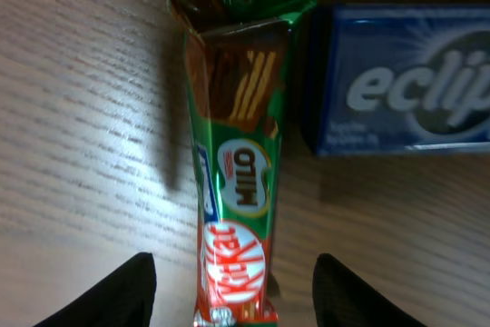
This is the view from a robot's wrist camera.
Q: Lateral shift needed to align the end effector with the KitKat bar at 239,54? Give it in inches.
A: 0.1 in to the right
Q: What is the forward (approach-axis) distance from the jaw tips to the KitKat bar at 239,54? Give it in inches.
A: 0.2 in
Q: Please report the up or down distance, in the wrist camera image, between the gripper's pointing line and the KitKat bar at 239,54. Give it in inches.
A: 2.5 in up
